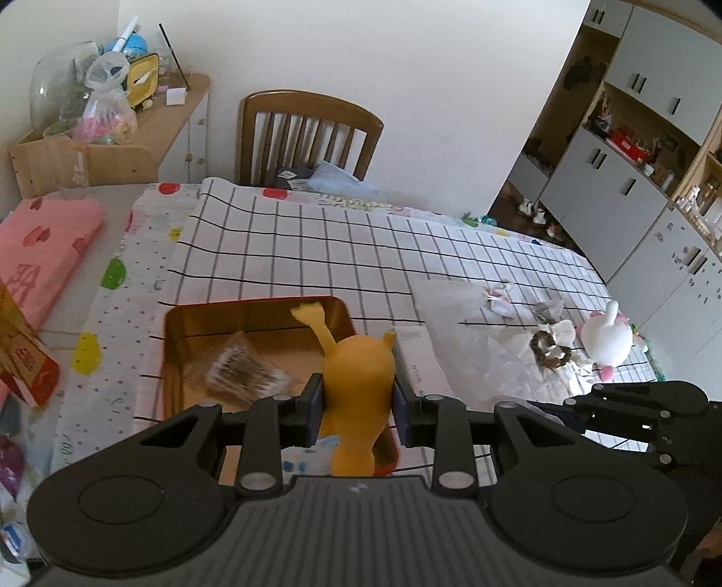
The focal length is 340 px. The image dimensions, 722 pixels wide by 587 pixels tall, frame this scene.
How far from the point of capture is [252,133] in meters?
0.985

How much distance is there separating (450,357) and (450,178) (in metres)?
1.176

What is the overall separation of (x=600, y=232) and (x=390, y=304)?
2362 mm

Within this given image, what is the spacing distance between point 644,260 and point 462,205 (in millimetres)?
1420

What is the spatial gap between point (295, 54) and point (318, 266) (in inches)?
33.71

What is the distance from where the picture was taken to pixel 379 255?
20.12 inches

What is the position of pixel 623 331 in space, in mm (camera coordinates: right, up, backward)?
(448, -50, -439)

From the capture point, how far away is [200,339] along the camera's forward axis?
33.0 cm

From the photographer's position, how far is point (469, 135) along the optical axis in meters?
1.204

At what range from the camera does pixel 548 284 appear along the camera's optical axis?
0.604 m

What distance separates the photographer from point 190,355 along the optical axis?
1.063 ft

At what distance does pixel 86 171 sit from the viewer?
0.414 metres

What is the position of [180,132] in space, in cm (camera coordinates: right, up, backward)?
(-39.8, 37.9, -61.4)

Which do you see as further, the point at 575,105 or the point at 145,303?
the point at 575,105

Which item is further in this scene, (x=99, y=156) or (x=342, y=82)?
(x=342, y=82)

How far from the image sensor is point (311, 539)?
1.79 inches

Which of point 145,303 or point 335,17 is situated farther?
point 335,17

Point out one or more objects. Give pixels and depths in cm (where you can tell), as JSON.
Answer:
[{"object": "checked tablecloth", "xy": [339, 253], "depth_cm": 48.8}, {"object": "beaded ring", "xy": [549, 350]}, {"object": "yellow rubber chicken", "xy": [357, 379], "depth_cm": 13.5}, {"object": "white plush toy", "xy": [605, 337], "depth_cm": 45.3}, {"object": "red tin", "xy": [190, 316], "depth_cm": 30.2}]
